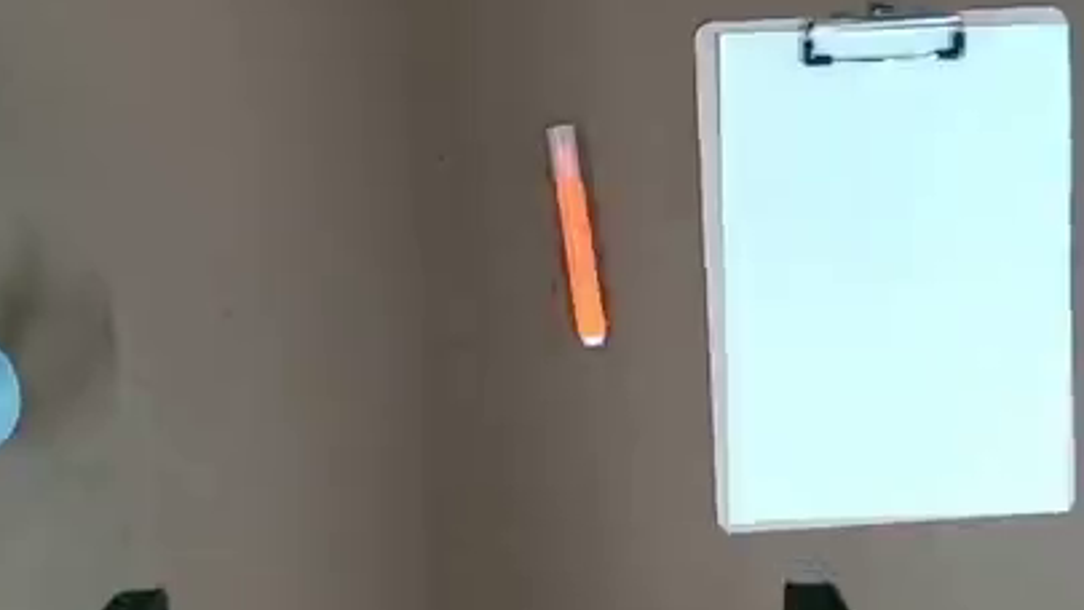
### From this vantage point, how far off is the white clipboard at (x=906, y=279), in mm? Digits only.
628

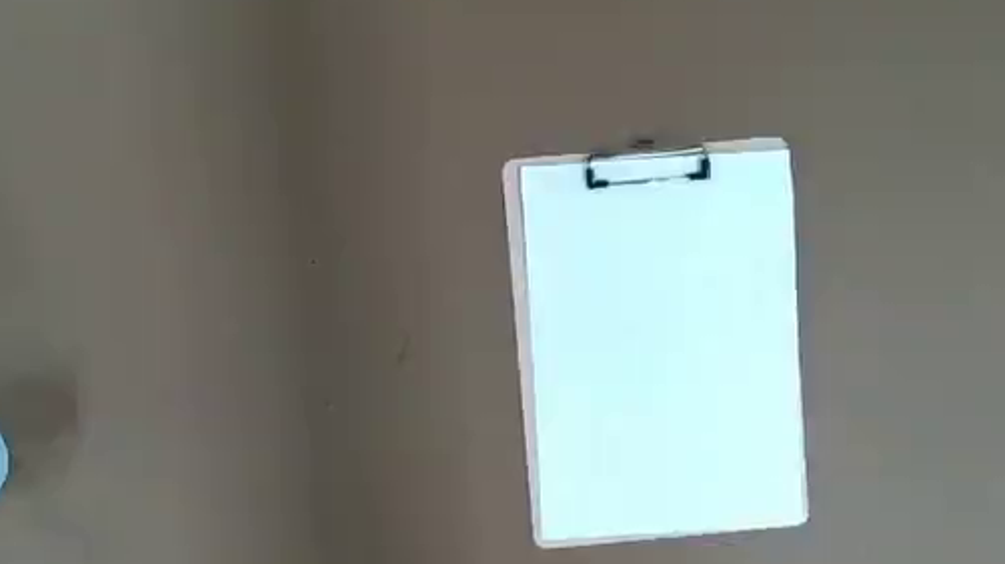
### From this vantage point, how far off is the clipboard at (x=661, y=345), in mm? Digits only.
615

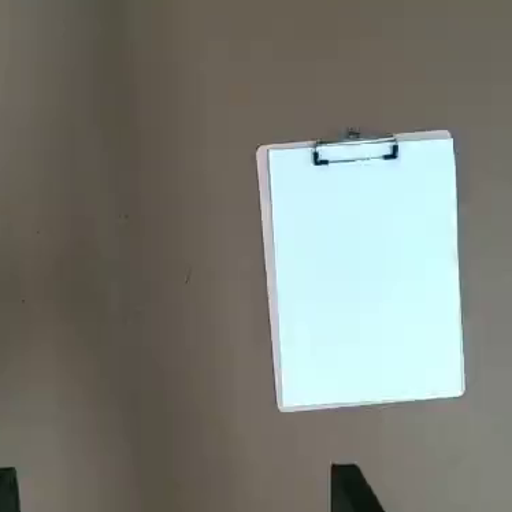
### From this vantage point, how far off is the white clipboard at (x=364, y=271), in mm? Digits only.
615

